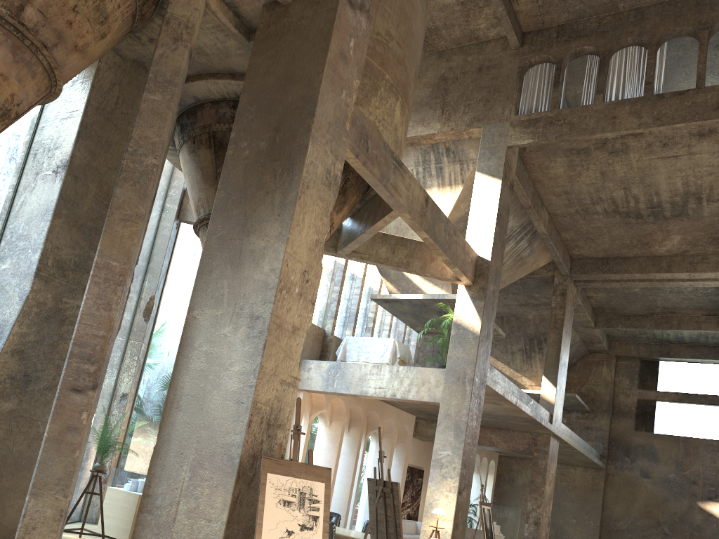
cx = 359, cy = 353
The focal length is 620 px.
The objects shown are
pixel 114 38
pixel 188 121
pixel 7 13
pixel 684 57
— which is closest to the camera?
pixel 7 13

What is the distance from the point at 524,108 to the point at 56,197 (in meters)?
9.83

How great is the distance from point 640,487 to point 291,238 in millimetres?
23604

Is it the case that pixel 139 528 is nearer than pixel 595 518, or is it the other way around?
pixel 139 528

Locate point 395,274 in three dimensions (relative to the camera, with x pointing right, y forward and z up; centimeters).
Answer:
(94, 1608, 204)

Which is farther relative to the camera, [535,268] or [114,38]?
[535,268]

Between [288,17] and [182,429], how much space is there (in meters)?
4.51

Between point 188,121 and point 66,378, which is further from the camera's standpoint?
point 188,121

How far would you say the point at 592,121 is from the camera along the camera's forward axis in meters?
12.1

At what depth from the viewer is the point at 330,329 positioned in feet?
51.3

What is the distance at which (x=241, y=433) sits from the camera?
5.42 metres

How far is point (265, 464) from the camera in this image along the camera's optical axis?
17.1ft

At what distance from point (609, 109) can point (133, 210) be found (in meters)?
9.80

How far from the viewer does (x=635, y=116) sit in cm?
1168

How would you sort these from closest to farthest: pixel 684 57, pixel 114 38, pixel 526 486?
pixel 114 38
pixel 684 57
pixel 526 486

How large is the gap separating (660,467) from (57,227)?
24269 millimetres

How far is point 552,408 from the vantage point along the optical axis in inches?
716

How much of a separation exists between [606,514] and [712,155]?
659 inches

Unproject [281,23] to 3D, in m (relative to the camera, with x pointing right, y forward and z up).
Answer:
(-0.84, 6.68, 3.57)

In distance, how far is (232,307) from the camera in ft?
19.3

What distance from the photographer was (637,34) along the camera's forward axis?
12.1m

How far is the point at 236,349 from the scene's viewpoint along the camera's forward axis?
5.72 meters

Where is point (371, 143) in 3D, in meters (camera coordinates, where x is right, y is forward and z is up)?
(0.17, 8.69, 2.95)
